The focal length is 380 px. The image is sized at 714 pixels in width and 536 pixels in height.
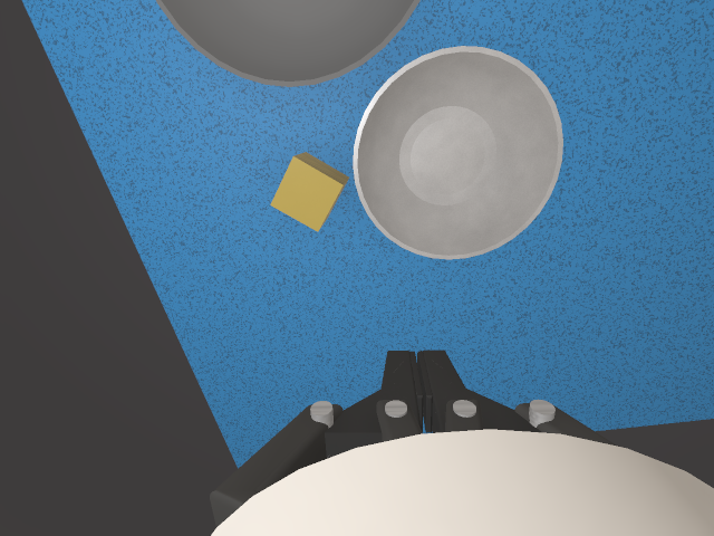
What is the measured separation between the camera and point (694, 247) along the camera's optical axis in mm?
283

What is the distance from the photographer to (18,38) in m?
1.004

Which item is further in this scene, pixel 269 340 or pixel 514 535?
pixel 269 340

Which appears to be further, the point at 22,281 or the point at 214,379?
the point at 22,281

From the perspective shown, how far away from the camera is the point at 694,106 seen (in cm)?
25.1

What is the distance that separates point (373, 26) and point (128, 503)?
2099 mm

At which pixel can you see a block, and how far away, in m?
[309, 190], 0.257 m

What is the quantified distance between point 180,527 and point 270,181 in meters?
1.978

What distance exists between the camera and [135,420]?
1.466 m

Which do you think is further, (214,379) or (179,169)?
(214,379)

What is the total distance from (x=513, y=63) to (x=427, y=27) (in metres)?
0.068

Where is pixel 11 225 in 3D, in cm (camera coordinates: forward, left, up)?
(120.8, 110.6, 13.8)

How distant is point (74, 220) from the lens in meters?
1.181

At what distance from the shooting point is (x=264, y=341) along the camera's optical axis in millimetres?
350

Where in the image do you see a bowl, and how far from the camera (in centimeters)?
(457,152), 27.1 centimeters

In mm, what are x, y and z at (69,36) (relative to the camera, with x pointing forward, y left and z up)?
(271, 207, 167)

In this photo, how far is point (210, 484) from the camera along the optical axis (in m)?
1.556

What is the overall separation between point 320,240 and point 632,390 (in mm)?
302

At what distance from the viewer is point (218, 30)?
0.241 metres
